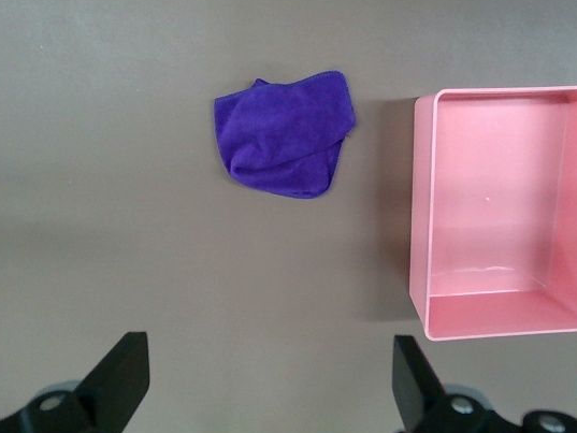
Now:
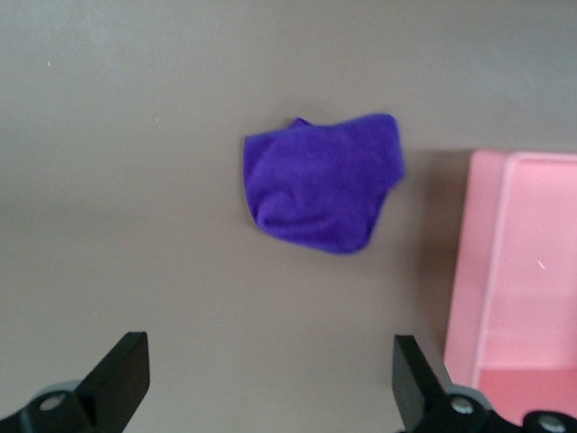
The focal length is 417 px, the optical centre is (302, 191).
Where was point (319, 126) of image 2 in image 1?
[277, 84]
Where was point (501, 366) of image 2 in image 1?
[460, 292]
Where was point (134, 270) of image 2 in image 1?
[129, 224]
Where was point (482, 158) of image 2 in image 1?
[422, 102]
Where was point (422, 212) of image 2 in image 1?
[376, 156]
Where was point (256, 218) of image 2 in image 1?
[229, 169]
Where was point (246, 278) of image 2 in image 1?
[227, 225]
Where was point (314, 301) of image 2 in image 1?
[288, 242]
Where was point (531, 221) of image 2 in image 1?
[474, 158]
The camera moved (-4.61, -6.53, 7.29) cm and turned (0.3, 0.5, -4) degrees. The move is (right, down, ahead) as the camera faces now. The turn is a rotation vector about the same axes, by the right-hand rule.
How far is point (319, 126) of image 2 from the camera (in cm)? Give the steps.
In image 1: (277, 84)
Lens distortion: small
With the camera's turn undone = (277, 84) rotated by (-0.3, -0.5, 4) degrees = (281, 85)
Shift in y = 85 − 126 = -41 px
Pixels from centre = 85 − 191 = -106 px
Depth = (focal length × move down − pixels from centre × move ahead) ÷ shift = (417 × (-6.53) − (-106) × 7.29) ÷ (-41) = (-2723.01 − (-772.74)) ÷ (-41) = -1950.27 ÷ (-41) = 47.6 cm
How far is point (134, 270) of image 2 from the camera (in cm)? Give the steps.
In image 1: (129, 224)
Lens distortion: small
With the camera's turn undone = (129, 224) rotated by (-0.3, -0.5, 4) degrees = (123, 214)
Shift in y = 214 − 270 = -56 px
Pixels from centre = 214 − 191 = 23 px
Depth = (focal length × move down − pixels from centre × move ahead) ÷ shift = (417 × (-6.53) − 23 × 7.29) ÷ (-56) = (-2723.01 − 167.67) ÷ (-56) = -2890.68 ÷ (-56) = 51.6 cm
